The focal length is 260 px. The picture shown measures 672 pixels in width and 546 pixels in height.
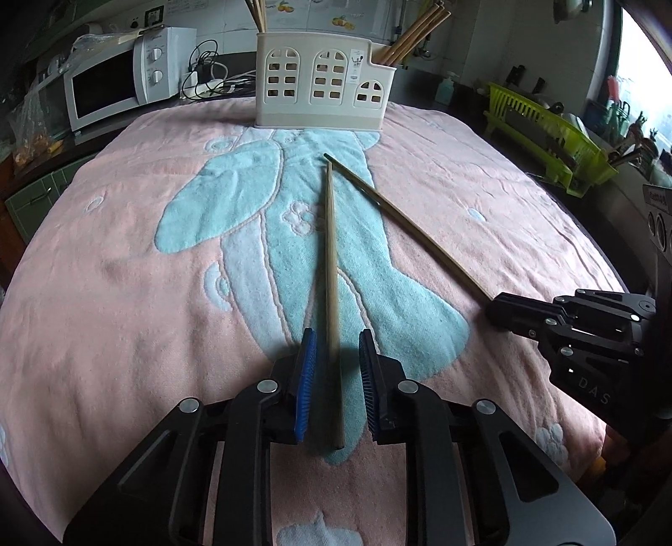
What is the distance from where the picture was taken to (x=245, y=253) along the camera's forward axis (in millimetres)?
160

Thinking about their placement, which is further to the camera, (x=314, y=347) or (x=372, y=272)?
(x=372, y=272)

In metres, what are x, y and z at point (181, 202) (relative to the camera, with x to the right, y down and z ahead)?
(-0.132, -0.058, 0.184)

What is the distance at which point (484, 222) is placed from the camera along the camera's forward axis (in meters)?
0.226

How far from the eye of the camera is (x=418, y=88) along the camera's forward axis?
950mm

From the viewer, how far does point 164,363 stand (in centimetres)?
10.3

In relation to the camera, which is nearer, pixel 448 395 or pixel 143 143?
pixel 448 395

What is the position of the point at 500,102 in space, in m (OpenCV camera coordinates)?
(0.530, -0.557, 0.591)

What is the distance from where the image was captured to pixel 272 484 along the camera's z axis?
7.9cm

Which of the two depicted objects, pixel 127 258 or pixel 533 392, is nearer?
pixel 533 392

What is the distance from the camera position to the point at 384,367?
90 millimetres

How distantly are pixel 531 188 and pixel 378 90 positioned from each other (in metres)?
0.294

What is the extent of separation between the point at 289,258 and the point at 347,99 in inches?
10.62

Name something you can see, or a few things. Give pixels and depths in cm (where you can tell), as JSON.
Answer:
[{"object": "white microwave", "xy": [114, 84]}, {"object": "cream holder", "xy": [319, 88], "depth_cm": 28.0}, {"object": "green dish rack", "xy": [546, 135]}, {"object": "pink towel", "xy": [126, 273], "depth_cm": 13.1}, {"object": "soap bottle", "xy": [445, 88], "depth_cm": 82.6}]

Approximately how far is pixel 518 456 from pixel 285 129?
38.3cm

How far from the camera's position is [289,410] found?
0.230ft

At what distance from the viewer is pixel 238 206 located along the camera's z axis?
0.623 ft

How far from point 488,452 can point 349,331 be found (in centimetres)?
9.7
